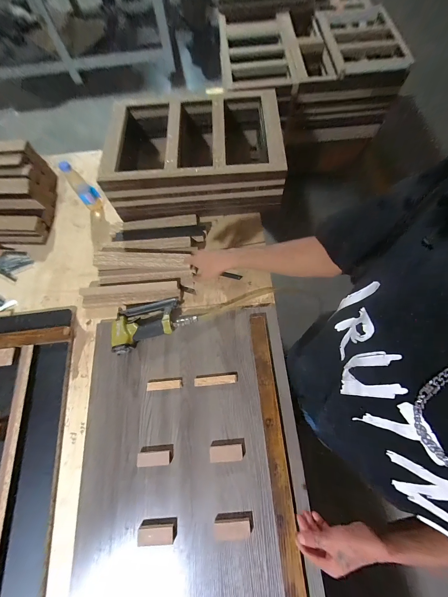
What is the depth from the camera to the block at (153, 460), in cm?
59.9
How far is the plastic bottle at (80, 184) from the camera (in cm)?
85.0
